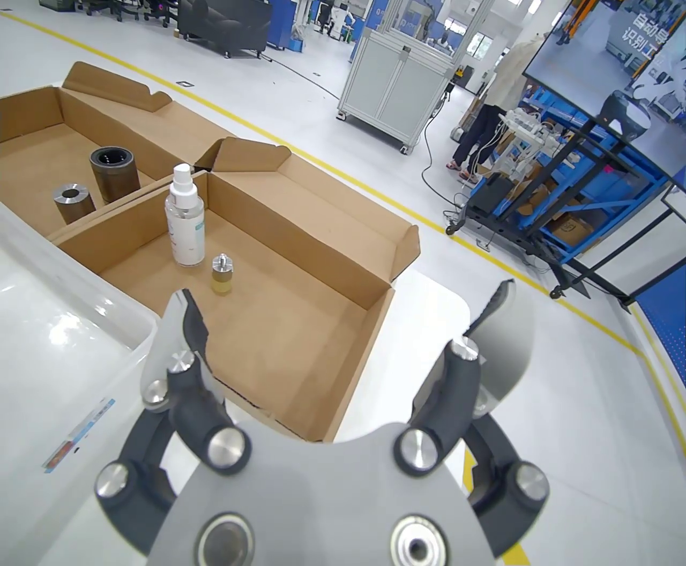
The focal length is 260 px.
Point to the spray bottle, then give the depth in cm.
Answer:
(185, 225), 29.5 cm

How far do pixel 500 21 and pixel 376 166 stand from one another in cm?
471.9

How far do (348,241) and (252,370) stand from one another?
0.796 ft

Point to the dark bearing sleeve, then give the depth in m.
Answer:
(113,174), 0.324 m

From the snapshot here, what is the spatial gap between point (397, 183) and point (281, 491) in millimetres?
2372

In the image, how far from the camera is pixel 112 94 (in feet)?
1.559

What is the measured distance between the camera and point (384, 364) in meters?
0.363

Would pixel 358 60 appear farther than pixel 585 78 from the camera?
Yes

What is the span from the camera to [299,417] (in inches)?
11.13

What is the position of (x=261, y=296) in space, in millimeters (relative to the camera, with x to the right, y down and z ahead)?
(-103, 30, 361)

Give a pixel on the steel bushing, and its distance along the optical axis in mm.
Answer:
[74, 202], 292 mm

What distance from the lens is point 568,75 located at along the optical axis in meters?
1.436

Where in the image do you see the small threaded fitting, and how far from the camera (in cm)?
(220,276), 31.7 cm

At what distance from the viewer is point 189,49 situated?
2.613m

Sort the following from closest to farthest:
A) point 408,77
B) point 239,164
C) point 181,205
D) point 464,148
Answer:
point 181,205
point 239,164
point 408,77
point 464,148

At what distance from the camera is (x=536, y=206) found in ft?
7.112

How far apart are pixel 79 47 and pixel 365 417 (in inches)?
133.43

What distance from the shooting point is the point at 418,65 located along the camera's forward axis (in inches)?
89.81

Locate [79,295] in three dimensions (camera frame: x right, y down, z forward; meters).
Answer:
(-0.263, 0.020, 0.251)

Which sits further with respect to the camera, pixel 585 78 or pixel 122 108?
pixel 585 78

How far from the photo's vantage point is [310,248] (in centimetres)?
38.9
